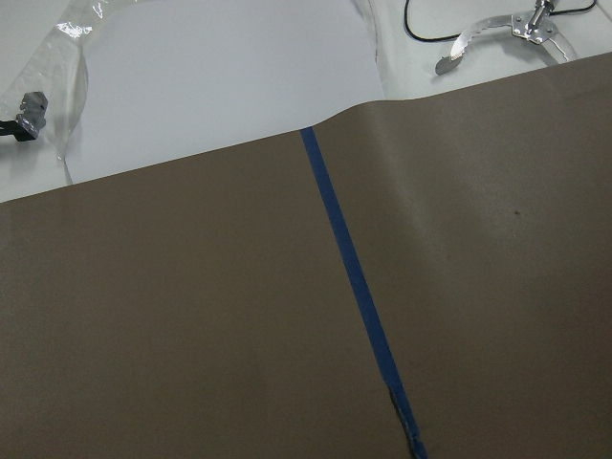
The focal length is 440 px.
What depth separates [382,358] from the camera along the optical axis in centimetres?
27.1

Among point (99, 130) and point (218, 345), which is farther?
point (99, 130)

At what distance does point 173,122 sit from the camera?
482 mm

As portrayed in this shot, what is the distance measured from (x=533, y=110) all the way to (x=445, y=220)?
0.405 feet

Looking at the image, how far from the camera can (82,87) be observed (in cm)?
51.2

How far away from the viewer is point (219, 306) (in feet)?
0.957

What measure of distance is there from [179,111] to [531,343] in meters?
0.405

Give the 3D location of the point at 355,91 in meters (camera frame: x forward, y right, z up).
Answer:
(0.481, 0.053, 0.152)

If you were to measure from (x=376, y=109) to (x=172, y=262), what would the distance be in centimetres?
19.3

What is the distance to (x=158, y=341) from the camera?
0.284m

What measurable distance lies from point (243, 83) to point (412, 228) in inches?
11.44

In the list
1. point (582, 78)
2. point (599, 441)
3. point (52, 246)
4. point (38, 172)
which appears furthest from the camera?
point (38, 172)

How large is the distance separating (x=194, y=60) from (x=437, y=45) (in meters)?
0.285

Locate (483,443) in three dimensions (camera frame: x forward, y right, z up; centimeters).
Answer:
(24.7, 9.9, -11.8)

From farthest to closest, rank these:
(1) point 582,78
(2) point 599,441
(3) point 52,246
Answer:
(1) point 582,78 > (3) point 52,246 > (2) point 599,441

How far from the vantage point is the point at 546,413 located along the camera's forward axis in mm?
252

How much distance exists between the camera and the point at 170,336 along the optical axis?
28.5cm

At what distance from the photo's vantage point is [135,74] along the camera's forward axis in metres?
0.517

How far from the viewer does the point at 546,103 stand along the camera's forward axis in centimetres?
34.7

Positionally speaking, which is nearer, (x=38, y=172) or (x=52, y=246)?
(x=52, y=246)

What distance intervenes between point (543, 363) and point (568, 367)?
1.4 cm

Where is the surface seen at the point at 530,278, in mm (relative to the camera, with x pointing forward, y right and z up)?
(287, 144, -30)

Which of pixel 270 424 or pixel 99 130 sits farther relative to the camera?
pixel 99 130
